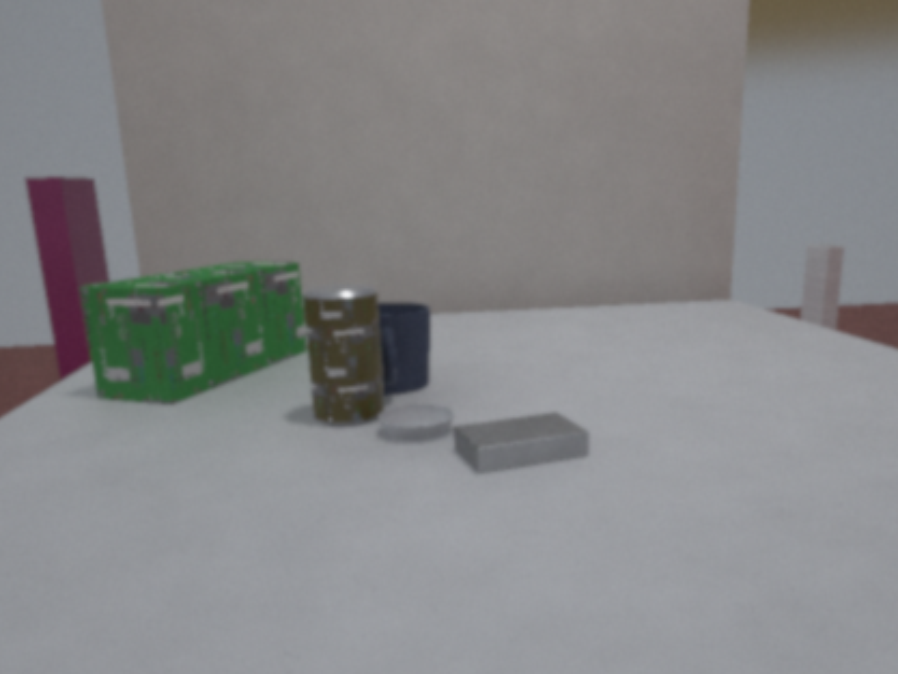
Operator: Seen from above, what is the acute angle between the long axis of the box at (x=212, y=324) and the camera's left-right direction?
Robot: 69 degrees
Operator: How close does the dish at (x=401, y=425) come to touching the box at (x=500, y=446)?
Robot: 3 centimetres
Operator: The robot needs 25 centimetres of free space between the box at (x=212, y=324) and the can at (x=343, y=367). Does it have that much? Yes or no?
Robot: No
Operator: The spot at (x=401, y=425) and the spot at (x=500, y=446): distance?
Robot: 14 centimetres
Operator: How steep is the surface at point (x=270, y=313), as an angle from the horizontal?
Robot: 90 degrees
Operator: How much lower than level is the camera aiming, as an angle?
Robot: 11 degrees
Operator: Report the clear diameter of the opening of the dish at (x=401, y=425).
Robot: 6 centimetres
